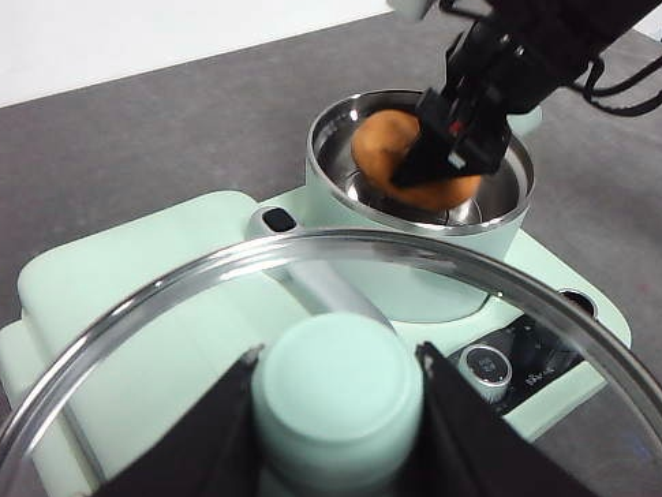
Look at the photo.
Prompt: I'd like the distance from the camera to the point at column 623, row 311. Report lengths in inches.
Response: Approx. 20.7 in.

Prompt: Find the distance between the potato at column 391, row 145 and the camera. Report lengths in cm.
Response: Approx. 42.4 cm.

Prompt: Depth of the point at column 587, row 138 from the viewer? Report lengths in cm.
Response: Approx. 70.7 cm.

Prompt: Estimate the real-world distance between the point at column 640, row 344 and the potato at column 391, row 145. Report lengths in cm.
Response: Approx. 26.8 cm.

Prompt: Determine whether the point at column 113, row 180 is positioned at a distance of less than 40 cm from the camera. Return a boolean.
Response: False

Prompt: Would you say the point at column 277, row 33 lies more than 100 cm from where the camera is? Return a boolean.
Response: False

